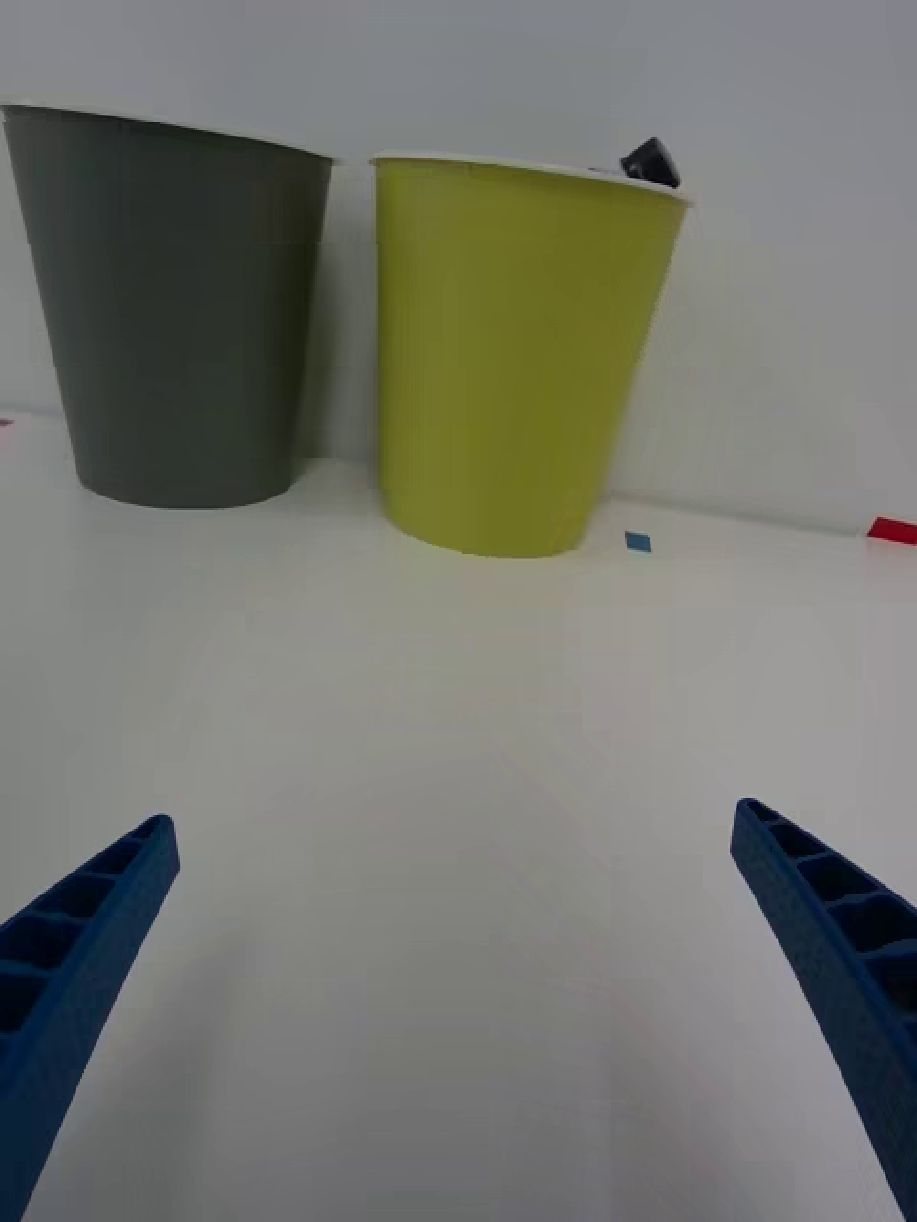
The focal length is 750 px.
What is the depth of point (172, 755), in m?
0.287
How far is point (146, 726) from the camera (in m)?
0.301
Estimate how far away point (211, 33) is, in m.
0.529
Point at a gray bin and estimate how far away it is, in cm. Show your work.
Location: (176, 302)
Endpoints: (121, 499), (168, 126)
Apparent size = sqrt((168 - 121)^2 + (499 - 126)^2) = 376 px
Physical size ≈ 23.0 cm
Depth = focal length * physical size / apparent size = 750 * 23.0 / 376 = 45.9 cm
